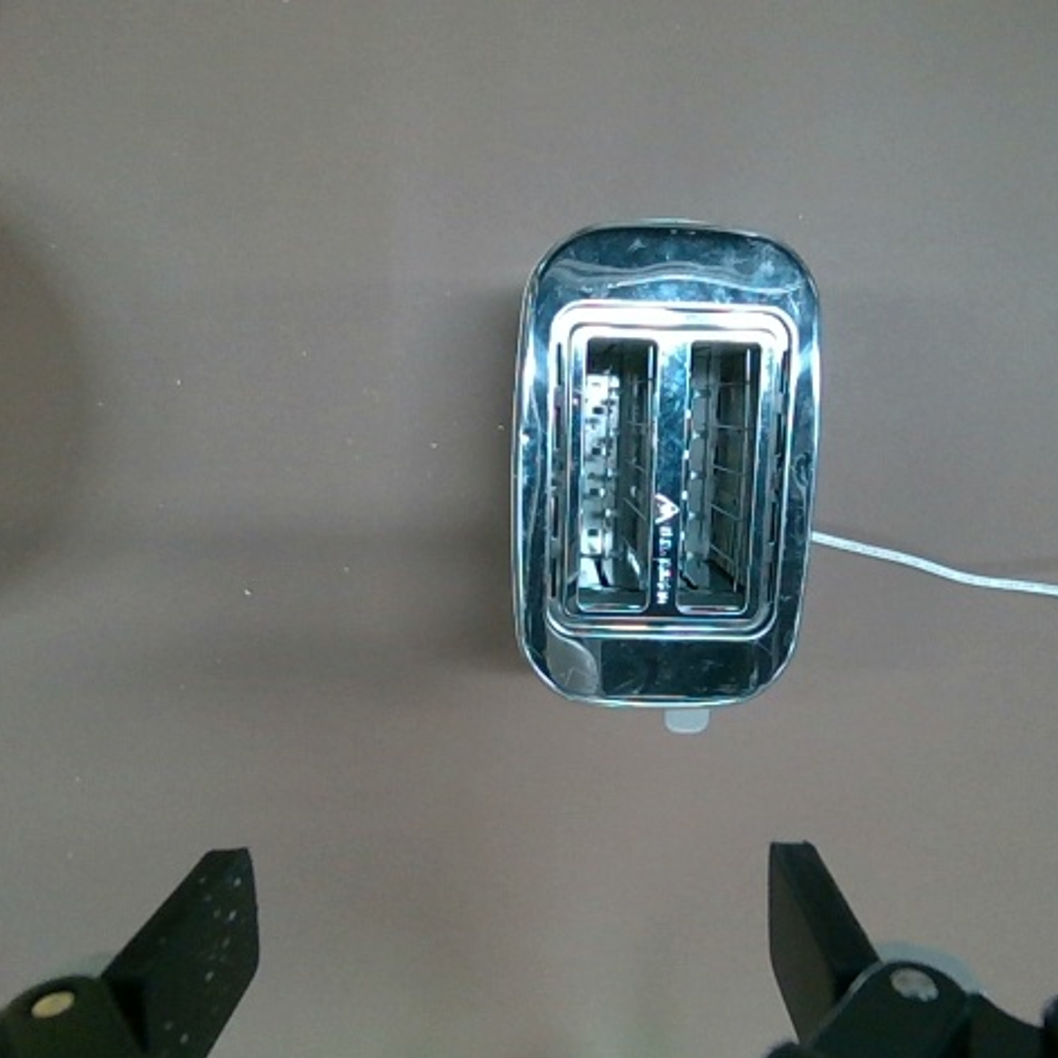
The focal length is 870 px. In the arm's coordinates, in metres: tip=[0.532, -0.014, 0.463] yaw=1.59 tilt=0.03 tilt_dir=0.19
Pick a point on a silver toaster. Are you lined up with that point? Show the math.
Silver toaster: at (667, 381)
Spot straight below the gripper: (541, 579)
Offset right in the picture ≈ 0.065 m
Offset up in the picture ≈ 0.100 m
Picture right, in the arm's axes = (cos(yaw), sin(yaw)) = (cos(1.59), sin(1.59)) = (-0.019, 1.000)
Picture up, in the arm's axes = (-sin(yaw), cos(yaw)) = (-1.000, -0.019)
Move = offset right · picture right + offset up · picture up = 0.065 · (-0.019, 1.000) + 0.100 · (-1.000, -0.019) = (-0.101, 0.063) m
Target = tip + move = (0.532, -0.014) + (-0.101, 0.063) = (0.431, 0.049) m
Distance to move = √((-0.101)² + 0.063²) = 0.119 m
Lined up (within 0.02 m)? 0.119 ≥ 0.02, so no
